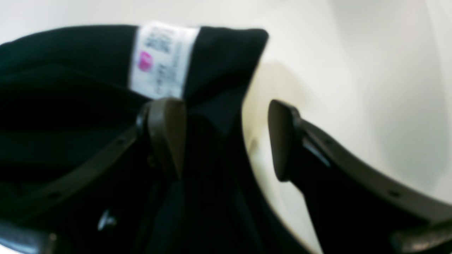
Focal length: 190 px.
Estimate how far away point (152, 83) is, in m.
0.114
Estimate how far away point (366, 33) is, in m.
0.164
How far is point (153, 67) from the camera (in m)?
0.115
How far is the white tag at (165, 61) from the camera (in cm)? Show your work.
Physical size ≈ 3.2 cm
Opposite edges: (133, 54), (189, 66)
Size in pixels = sqrt((189 - 133)^2 + (66 - 54)^2) = 57 px
Distance from the camera = focal length * physical size / size in pixels = 190 * 3.2 / 57 = 10.7 cm
